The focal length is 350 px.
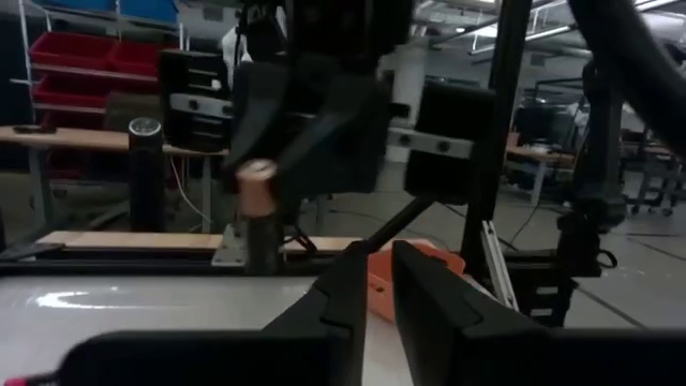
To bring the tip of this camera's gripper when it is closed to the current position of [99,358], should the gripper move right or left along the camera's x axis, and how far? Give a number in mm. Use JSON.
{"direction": "left", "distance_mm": 36}

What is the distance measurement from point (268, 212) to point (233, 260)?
0.463m

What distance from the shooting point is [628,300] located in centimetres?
249.3

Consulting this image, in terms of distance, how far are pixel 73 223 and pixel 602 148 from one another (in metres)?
3.548

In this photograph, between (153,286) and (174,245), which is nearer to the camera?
(153,286)

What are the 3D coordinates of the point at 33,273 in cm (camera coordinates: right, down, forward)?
(-44.6, 11.1, 49.1)

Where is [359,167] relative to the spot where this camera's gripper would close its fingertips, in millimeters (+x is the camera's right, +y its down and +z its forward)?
(-3, -33, 66)

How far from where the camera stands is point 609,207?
2.133 ft

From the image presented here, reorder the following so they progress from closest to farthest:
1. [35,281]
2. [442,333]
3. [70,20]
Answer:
[442,333]
[35,281]
[70,20]

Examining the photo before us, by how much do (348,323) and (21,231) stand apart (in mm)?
3512

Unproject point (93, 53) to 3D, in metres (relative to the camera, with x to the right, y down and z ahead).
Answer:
(-2.327, -1.323, 3.174)

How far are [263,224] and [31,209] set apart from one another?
12.710ft

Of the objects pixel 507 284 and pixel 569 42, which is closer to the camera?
pixel 507 284

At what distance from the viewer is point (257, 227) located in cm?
13.4

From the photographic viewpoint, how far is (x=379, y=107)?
0.173 metres

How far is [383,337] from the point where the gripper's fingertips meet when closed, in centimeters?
35.5

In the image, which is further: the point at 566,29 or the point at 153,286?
the point at 566,29

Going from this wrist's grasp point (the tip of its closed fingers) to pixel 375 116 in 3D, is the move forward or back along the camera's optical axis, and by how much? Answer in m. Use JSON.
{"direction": "forward", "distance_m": 0.063}

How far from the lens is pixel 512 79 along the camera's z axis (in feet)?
1.770

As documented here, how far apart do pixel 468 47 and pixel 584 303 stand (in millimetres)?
4164

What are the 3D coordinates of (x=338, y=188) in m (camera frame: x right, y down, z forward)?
(-0.004, -0.004, 0.169)

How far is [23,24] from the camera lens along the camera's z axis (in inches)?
122.87

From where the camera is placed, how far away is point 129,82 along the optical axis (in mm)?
3199

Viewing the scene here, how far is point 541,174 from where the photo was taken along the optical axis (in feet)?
15.831

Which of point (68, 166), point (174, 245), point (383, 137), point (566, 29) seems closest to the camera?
point (383, 137)

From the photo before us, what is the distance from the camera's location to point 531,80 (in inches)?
199.97

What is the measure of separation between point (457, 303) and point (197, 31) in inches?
170.30
